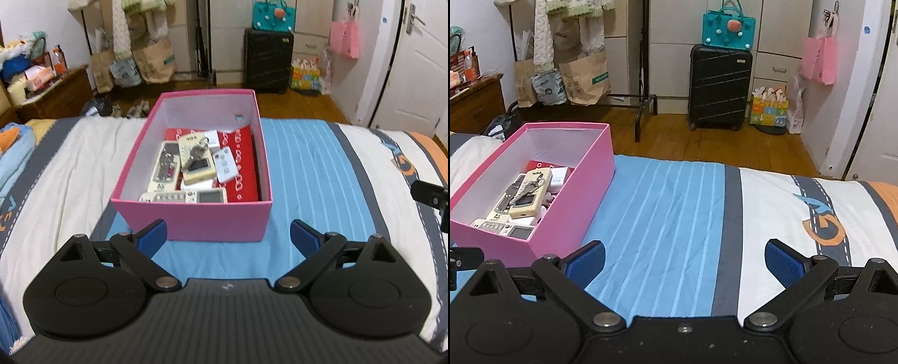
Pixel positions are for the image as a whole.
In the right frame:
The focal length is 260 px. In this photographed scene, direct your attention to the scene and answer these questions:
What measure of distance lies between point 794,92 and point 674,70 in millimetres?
816

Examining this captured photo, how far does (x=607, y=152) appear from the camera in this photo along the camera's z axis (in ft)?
1.550

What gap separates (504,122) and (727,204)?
1096mm

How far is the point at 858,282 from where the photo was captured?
0.065 m

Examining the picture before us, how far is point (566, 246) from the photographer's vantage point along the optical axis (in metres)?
0.339

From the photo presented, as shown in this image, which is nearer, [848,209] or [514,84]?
[848,209]

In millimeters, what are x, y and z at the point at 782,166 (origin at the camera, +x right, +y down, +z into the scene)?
(598, -91, 1375)

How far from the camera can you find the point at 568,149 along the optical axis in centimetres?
51.8

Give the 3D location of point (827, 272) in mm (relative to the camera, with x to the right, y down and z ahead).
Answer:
(51, 30, 74)

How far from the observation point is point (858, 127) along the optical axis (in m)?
1.099

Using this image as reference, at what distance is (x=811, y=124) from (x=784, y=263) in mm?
1663

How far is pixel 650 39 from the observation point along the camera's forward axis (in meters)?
1.503

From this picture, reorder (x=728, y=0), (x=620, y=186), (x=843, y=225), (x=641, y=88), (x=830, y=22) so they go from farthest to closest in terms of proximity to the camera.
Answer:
(x=641, y=88) → (x=728, y=0) → (x=830, y=22) → (x=620, y=186) → (x=843, y=225)

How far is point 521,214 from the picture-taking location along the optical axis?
379 mm

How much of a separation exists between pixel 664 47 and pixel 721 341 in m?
1.731

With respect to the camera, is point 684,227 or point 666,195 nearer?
point 684,227

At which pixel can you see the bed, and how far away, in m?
(674, 207), 0.457 m

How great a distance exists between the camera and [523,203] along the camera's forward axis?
38.7cm
